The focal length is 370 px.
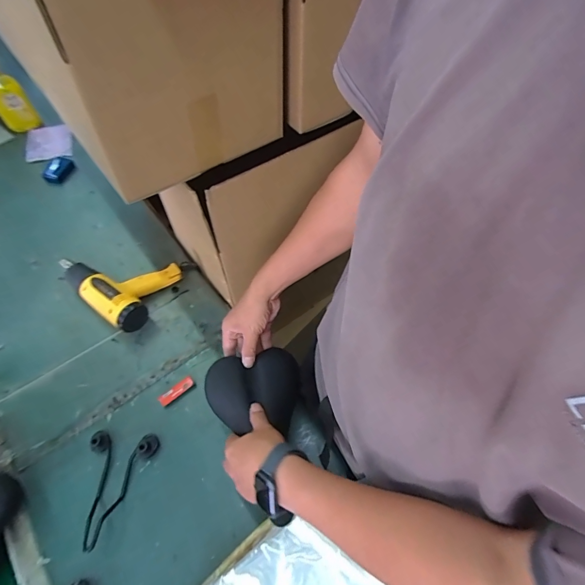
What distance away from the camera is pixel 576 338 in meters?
0.163

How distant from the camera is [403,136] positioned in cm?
23.5

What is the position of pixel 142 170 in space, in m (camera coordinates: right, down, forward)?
(-0.229, -0.186, 0.561)

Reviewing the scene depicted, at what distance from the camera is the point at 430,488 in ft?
1.144

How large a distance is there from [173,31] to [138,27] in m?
0.044

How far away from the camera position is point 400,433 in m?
0.327

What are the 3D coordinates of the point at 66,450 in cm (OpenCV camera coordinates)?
(-42.0, 29.4, 68.3)

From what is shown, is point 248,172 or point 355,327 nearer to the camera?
point 355,327

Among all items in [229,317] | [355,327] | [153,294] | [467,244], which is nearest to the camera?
[467,244]

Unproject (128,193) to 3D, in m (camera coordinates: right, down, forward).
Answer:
(-0.254, -0.153, 0.569)

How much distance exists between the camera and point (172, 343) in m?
0.811

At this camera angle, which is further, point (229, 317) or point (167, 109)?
point (229, 317)

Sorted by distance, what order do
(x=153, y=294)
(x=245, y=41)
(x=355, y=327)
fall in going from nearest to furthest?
(x=355, y=327) < (x=245, y=41) < (x=153, y=294)

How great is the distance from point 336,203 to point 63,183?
984mm

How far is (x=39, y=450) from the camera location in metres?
0.687

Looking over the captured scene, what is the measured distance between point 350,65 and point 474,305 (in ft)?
0.926

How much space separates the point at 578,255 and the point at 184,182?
569 mm

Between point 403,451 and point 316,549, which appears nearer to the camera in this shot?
point 403,451

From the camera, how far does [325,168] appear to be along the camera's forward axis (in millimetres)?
695

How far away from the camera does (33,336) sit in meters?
0.832

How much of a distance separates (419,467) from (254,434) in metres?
0.239

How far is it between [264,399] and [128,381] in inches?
13.50

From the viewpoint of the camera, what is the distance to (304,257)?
1.811ft
